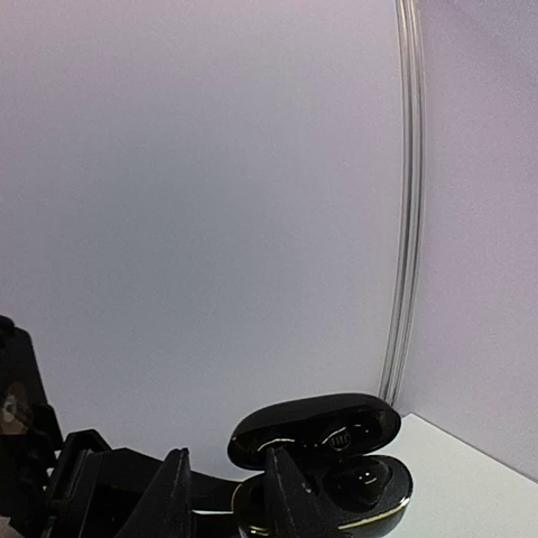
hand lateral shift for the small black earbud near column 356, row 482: right by 4 centimeters
